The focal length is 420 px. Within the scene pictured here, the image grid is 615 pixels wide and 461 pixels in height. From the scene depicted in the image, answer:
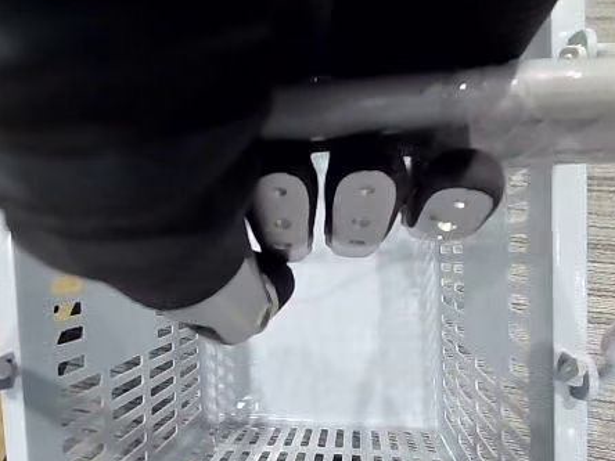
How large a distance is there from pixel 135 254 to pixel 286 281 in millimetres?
58

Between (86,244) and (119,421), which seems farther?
(119,421)

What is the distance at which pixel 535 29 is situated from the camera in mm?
67

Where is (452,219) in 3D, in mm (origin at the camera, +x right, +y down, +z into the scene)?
(29, -2, 86)

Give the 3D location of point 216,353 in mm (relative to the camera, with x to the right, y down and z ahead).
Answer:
(-81, 110, 362)

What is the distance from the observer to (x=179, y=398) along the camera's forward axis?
324 millimetres

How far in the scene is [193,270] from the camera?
2.67 inches

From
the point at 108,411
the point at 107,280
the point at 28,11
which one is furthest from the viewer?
the point at 108,411

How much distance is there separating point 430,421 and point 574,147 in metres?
0.334

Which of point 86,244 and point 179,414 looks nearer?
point 86,244

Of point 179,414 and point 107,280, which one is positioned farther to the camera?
point 179,414

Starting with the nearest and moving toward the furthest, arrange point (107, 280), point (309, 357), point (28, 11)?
point (28, 11), point (107, 280), point (309, 357)

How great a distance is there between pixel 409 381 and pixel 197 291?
0.322m

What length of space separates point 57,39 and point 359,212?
0.060m

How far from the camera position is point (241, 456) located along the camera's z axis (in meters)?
0.307

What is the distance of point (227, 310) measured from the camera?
0.088 meters

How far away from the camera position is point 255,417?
370 mm

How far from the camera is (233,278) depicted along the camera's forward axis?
0.080 m

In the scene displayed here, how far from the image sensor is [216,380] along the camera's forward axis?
366 mm

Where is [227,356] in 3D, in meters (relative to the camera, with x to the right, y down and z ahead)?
(-0.071, 0.113, 0.363)

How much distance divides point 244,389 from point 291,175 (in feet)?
1.098

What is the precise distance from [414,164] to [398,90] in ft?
0.054

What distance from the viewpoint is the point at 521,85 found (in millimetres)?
68
